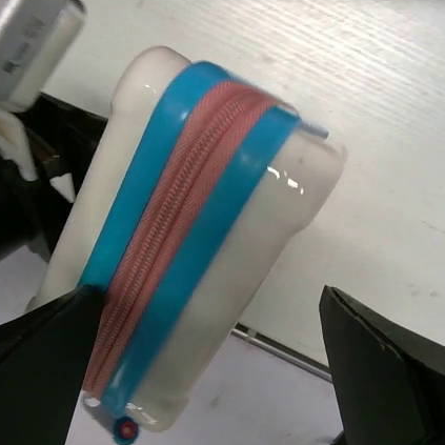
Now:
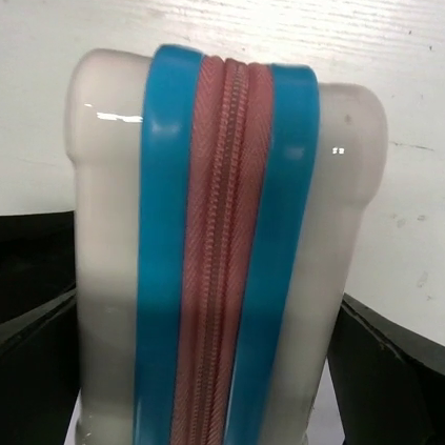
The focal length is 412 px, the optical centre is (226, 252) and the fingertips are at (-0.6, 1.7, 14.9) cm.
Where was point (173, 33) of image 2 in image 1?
[274, 79]
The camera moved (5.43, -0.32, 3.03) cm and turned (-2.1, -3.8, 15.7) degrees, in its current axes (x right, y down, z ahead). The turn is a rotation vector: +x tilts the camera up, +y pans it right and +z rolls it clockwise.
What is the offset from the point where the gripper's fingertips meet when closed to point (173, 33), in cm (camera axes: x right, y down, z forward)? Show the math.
Same point in image 1: (274, 79)
Lens distortion: small
With the camera's turn undone = (274, 79) rotated by (2.1, 3.8, -15.7) degrees = (251, 49)
Parallax in x = 251 - 173 = 78 px
Pixels from centre = 251 - 226 = 25 px
Depth = (focal length × move right - pixels from centre × move ahead) / parallax = (412 × 5.43 - 25 × 3.03) / 78 = (2237.16 - 75.75) / 78 = 2161.41 / 78 = 27.7 cm
Right of the camera ≈ -3.6 cm
Down from the camera ≈ -14.9 cm
From the fingertips = (right, down, depth) - fingertips = (-3.6, -14.9, 27.7) - (-0.6, 1.7, 14.9) = (-3.0, -16.6, 12.8) cm
Between the fingers? no
